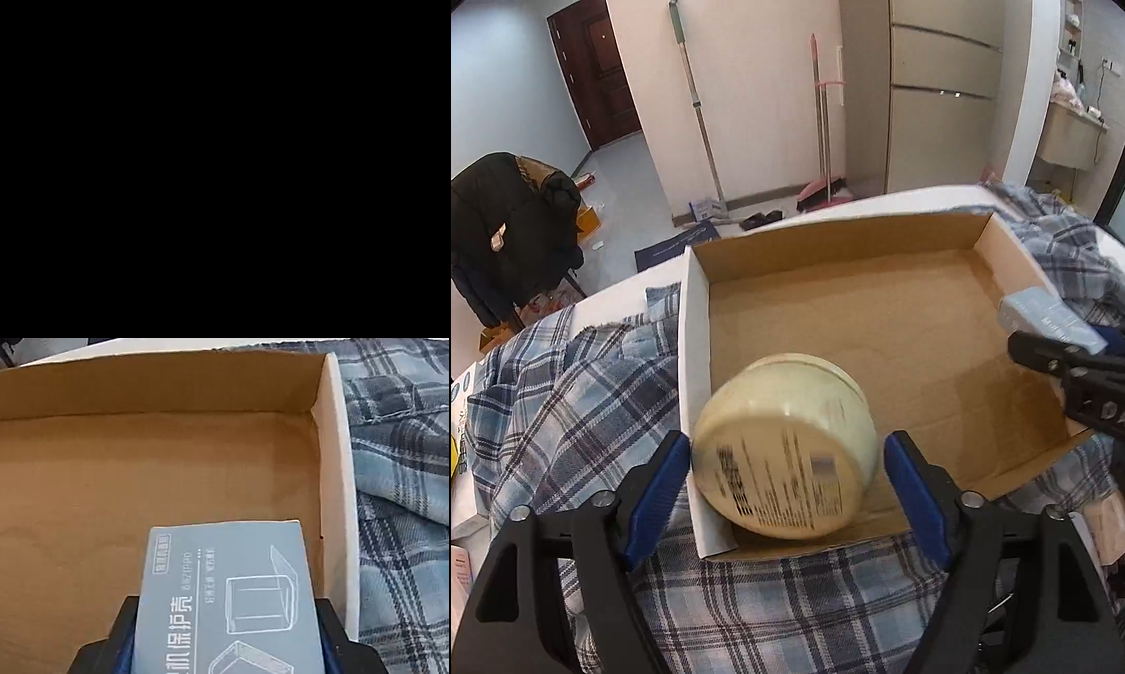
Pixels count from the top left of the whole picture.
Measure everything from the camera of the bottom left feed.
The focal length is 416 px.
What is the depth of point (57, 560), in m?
0.176
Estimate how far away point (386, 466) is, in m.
0.178
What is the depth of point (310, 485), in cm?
17.9
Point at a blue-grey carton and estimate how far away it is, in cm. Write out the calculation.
Pixel: (232, 632)
Edge pixels: (135, 631), (318, 627)
Size in pixels = √((318 - 135)² + (631 - 627)²) = 183 px
Physical size ≈ 4.5 cm
Depth = focal length × physical size / size in pixels = 416 × 4.5 / 183 = 10.2 cm
